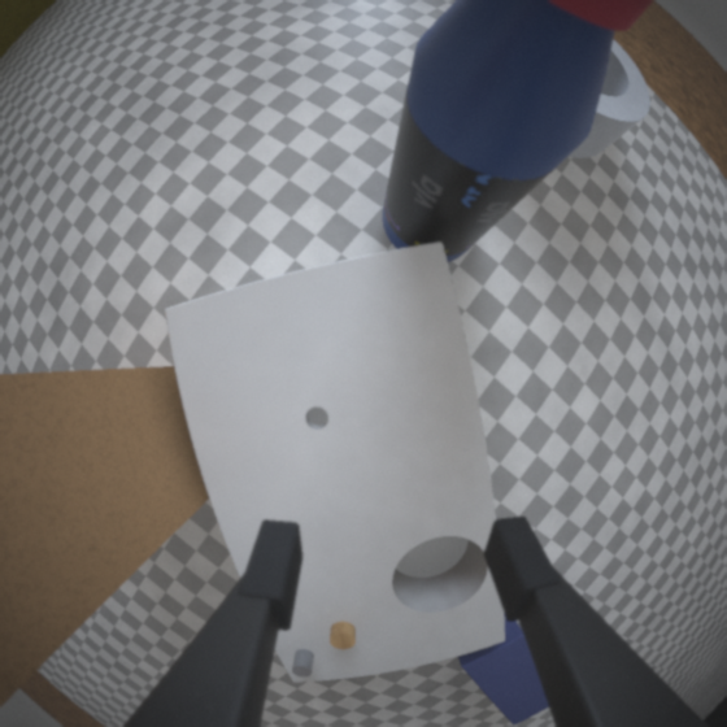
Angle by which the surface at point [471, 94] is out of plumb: 21°
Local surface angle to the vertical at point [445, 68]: 21°
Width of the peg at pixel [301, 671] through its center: 0.9 cm
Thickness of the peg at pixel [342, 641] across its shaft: 1.1 cm
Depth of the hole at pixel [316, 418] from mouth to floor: 0.7 cm
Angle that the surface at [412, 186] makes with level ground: 90°
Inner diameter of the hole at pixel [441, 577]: 4.0 cm
